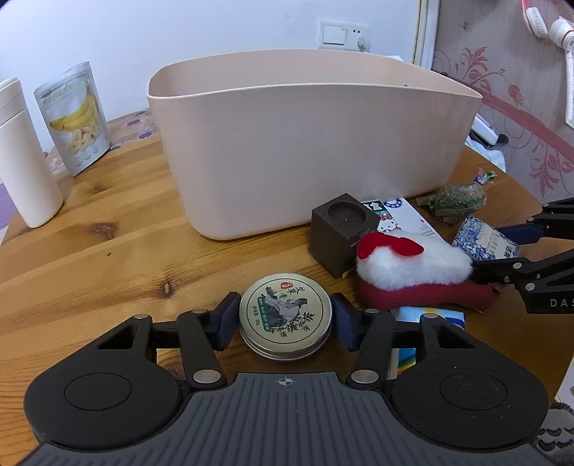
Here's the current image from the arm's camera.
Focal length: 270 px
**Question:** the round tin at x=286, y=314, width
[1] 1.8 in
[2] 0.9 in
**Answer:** [1] 1.8 in

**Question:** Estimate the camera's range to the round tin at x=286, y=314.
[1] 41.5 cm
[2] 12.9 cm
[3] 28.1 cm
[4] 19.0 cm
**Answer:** [2] 12.9 cm

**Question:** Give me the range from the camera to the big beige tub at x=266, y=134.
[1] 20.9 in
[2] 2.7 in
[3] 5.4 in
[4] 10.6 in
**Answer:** [3] 5.4 in

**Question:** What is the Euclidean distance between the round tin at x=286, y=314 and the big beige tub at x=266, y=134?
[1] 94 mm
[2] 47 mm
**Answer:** [1] 94 mm

